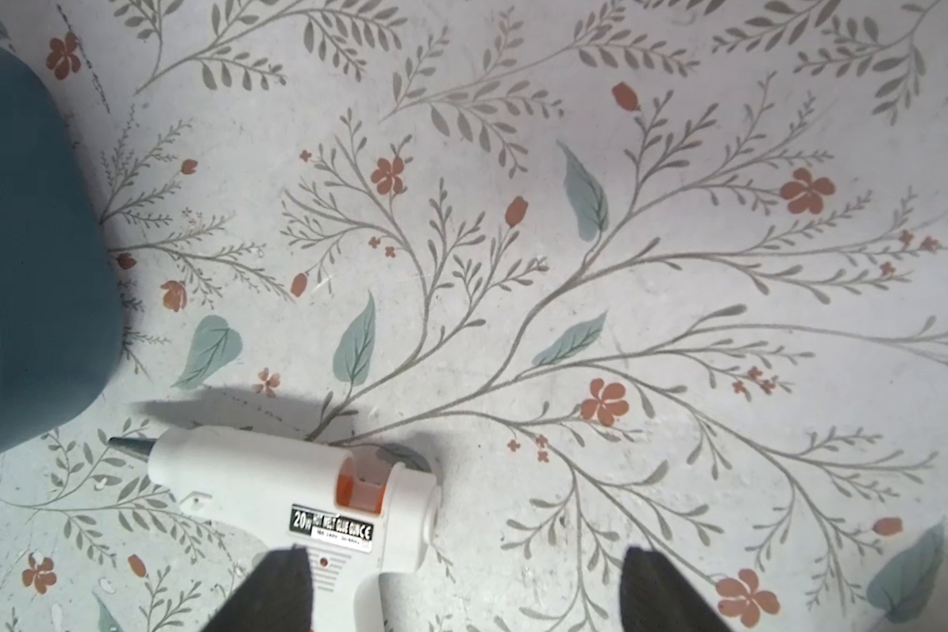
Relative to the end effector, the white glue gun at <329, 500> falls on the left.
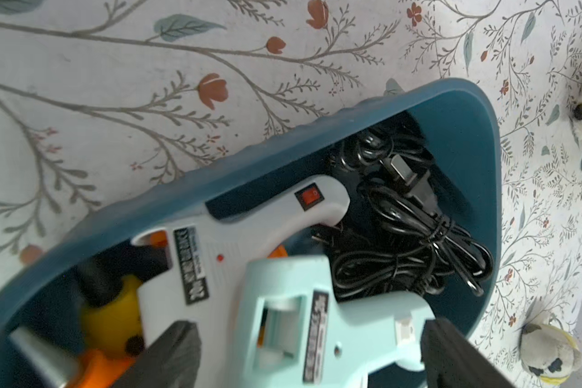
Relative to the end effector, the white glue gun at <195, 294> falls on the left.
